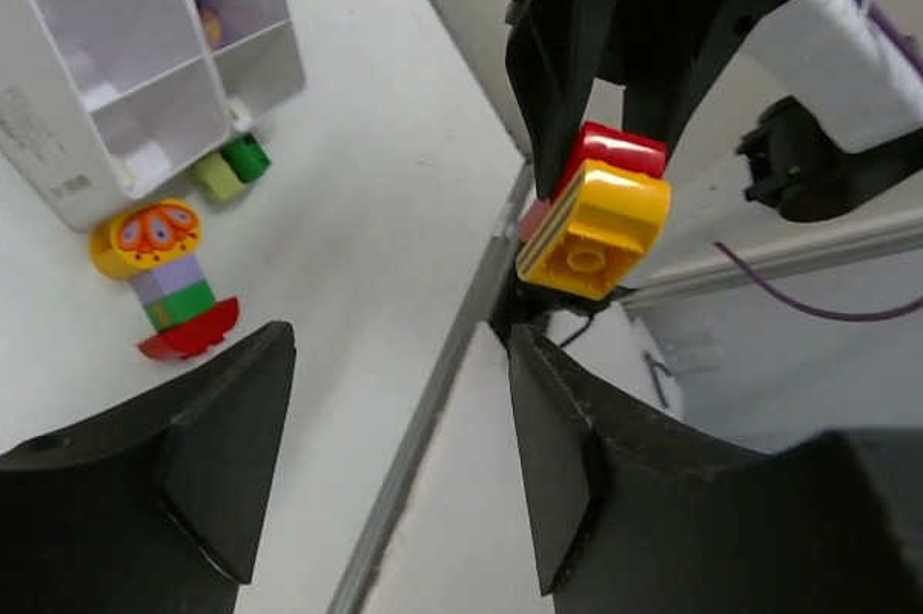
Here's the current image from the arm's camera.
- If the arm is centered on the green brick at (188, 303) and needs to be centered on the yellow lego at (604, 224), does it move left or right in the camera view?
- Right.
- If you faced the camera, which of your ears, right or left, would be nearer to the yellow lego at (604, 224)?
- Left.
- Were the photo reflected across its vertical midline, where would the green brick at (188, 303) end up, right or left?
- Right.
